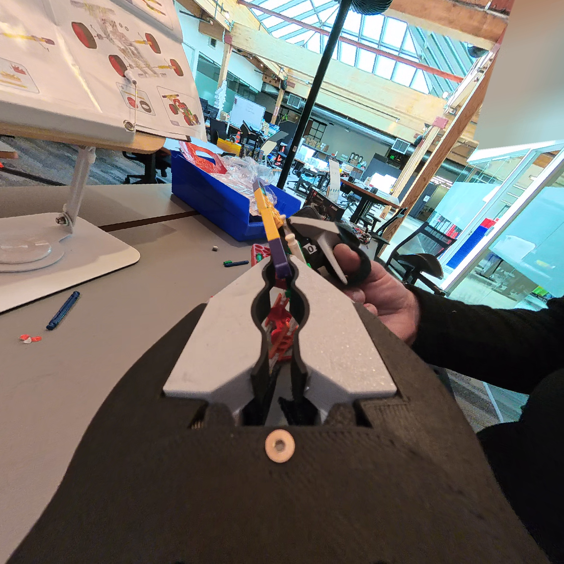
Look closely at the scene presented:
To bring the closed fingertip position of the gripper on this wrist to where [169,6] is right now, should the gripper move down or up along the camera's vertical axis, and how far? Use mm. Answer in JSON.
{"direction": "up", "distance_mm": 404}

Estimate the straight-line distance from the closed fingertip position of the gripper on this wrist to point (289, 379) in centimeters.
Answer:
19.2

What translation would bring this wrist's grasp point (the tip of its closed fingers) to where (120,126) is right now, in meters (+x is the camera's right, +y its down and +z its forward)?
(-0.175, -0.153, 0.105)

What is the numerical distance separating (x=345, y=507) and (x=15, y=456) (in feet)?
0.769

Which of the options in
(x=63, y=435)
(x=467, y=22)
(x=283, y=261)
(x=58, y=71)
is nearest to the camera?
(x=283, y=261)

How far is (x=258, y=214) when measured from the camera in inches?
20.99

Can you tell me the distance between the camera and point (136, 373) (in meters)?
0.068

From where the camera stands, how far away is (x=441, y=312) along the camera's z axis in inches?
11.19

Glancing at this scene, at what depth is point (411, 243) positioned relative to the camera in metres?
2.456

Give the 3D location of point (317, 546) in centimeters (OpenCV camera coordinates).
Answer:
(0.6, 4.2, 3.8)

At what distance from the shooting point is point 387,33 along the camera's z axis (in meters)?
4.796

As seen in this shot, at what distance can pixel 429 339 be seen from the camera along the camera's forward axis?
0.908 feet

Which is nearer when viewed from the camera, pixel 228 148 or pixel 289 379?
pixel 289 379

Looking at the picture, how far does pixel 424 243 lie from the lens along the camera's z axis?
2.358 meters

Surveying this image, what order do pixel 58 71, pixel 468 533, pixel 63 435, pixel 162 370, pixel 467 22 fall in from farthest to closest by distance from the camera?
pixel 467 22
pixel 58 71
pixel 63 435
pixel 162 370
pixel 468 533

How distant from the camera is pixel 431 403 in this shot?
61 mm

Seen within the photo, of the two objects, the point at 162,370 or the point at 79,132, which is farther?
the point at 79,132

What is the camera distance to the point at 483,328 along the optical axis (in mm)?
284

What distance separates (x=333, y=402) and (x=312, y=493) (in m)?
0.025

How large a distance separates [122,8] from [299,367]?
1.584ft

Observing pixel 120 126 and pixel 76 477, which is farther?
pixel 120 126

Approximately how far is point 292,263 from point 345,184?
293.7 cm

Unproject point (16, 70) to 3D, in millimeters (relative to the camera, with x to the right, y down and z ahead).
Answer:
(-230, -184, 206)

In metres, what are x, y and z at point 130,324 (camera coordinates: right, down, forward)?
(-0.172, 0.048, 0.269)

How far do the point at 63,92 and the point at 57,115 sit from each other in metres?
0.042

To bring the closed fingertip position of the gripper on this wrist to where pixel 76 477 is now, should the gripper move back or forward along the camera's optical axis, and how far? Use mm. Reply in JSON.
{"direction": "back", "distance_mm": 104}

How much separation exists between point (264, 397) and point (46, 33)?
421 mm
